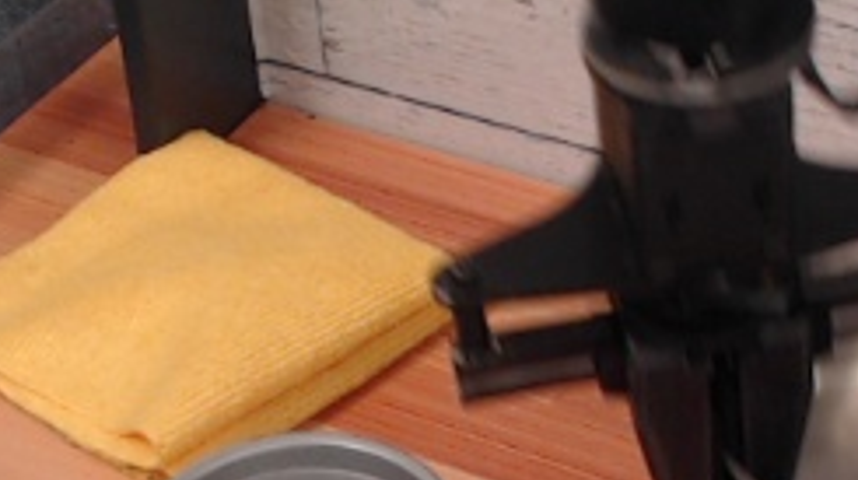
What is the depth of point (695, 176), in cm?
37.1
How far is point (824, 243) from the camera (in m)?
0.39
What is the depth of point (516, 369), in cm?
40.3
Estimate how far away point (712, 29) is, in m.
0.35
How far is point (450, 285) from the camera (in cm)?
39.0
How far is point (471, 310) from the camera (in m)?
0.39
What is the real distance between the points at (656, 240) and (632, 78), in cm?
3.6
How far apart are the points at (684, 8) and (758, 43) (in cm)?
1.4
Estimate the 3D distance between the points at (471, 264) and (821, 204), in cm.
6.6
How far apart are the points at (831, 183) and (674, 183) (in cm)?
4.3
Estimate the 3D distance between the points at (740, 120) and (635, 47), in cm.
2.2
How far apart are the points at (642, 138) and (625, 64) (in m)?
0.01
